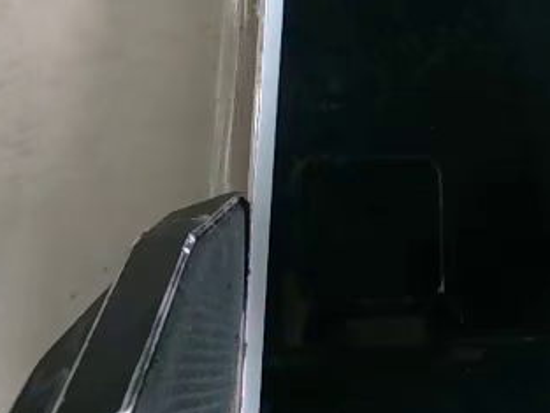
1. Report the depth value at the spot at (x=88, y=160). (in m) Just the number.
0.115
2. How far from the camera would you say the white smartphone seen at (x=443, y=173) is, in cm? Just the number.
9.5
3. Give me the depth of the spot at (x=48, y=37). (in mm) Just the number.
115
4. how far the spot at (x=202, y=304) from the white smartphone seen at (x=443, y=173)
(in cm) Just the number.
3.8
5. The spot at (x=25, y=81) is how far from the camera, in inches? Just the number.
4.5
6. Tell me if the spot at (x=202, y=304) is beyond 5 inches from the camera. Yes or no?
no
